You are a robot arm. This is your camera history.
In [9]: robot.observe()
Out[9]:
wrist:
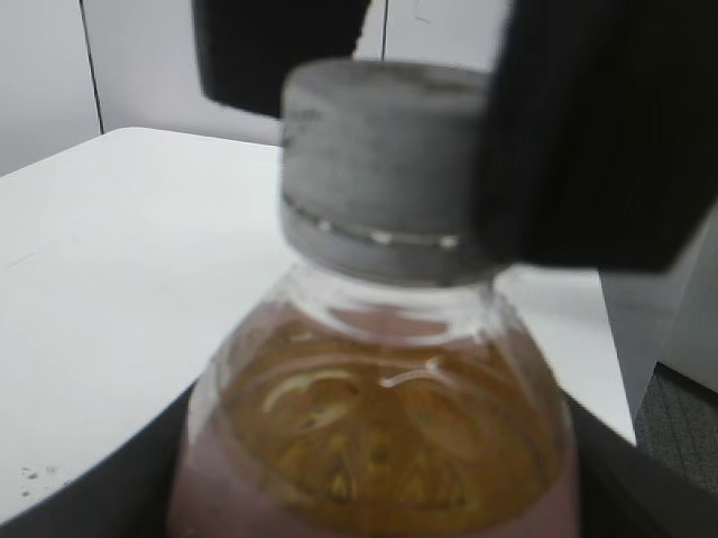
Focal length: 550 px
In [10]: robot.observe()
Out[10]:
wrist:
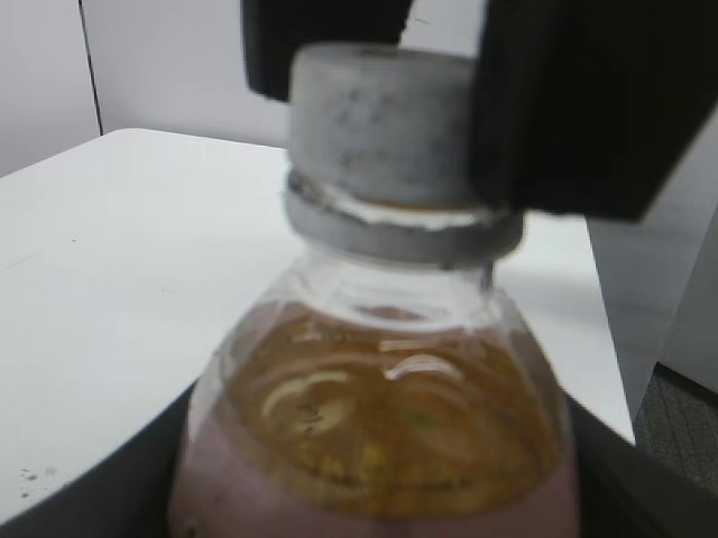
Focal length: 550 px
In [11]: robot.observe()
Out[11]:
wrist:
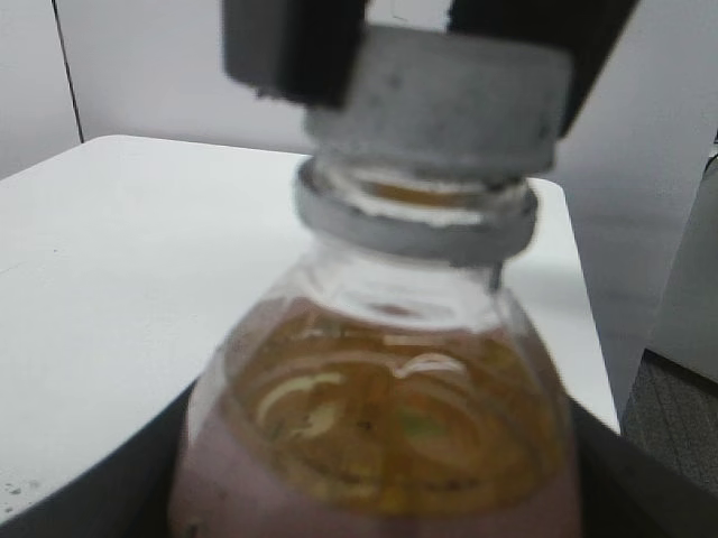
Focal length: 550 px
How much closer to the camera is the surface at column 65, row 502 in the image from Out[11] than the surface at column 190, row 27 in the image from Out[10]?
59.6 cm
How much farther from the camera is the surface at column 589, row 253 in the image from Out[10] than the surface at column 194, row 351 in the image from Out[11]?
12.9 cm
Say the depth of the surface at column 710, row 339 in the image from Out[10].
115.5 cm
